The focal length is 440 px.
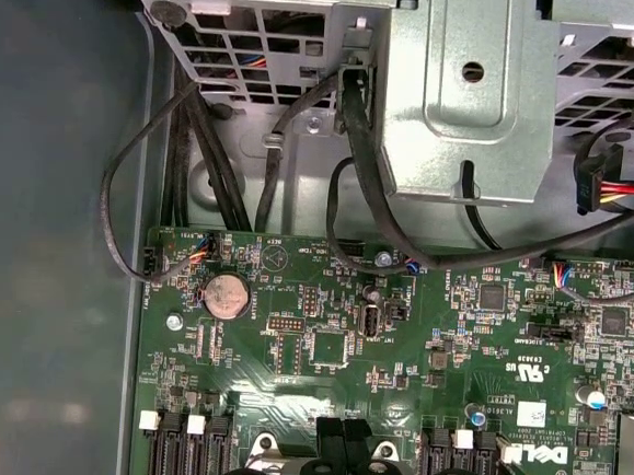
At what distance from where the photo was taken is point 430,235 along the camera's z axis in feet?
0.711

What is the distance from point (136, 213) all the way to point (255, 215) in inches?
2.21

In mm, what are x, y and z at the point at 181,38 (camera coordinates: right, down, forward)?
(-47, -69, 152)

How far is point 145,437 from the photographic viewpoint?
19.1 cm

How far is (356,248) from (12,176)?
13.2 cm

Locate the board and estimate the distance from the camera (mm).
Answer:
[321,345], 199 mm

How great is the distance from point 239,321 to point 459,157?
12.4 cm

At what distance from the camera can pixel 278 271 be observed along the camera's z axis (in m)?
0.201

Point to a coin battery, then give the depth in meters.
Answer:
(226, 297), 0.193 meters

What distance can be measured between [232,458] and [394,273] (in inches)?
4.47

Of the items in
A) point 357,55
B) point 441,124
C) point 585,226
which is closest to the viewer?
point 441,124

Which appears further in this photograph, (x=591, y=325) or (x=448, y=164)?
(x=591, y=325)

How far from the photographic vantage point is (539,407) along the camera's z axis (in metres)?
0.199

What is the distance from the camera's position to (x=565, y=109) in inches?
7.58

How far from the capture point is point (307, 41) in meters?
0.149

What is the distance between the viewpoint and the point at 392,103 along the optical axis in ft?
0.402

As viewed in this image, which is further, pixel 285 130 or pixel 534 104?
pixel 285 130

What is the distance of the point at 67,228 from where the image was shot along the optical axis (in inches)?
5.52

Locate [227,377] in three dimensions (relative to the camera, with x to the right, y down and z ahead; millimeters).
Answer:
(-42, 65, 198)
